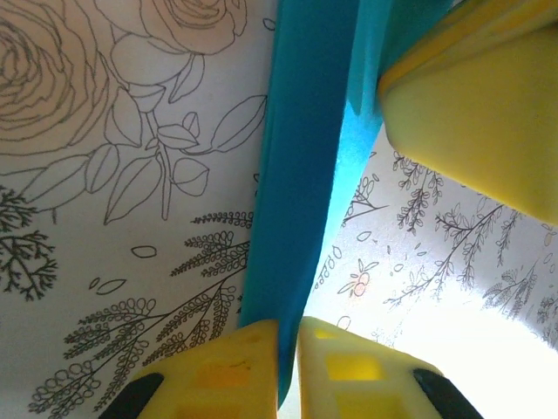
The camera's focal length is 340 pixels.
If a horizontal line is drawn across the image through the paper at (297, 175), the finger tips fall below it.
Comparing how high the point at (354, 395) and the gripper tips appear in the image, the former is lower.
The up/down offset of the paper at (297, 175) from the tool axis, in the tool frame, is 4.0 centimetres up.
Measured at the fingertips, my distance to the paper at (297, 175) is 4.4 centimetres.
